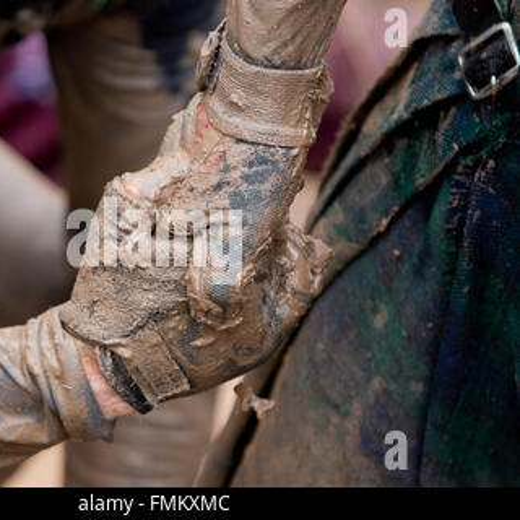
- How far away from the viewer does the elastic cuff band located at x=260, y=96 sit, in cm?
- 99.9cm
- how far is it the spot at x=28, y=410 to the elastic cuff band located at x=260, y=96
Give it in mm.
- 274mm
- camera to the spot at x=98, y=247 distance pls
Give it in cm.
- 103.9cm
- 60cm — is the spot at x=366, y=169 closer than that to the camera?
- nope
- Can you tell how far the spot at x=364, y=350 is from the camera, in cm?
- 122.2cm
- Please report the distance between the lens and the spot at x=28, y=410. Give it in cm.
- 107.8cm
